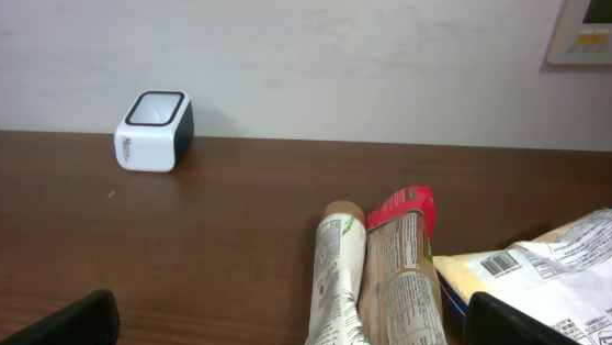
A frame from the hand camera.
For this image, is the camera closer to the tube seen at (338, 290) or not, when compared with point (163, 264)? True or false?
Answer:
True
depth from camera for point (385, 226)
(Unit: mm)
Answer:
328 mm
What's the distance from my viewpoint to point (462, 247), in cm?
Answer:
38.7 cm
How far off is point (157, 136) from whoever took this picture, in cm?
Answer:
49.7 cm
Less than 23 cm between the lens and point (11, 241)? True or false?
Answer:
False
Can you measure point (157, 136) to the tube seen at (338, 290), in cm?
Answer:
36.5 cm
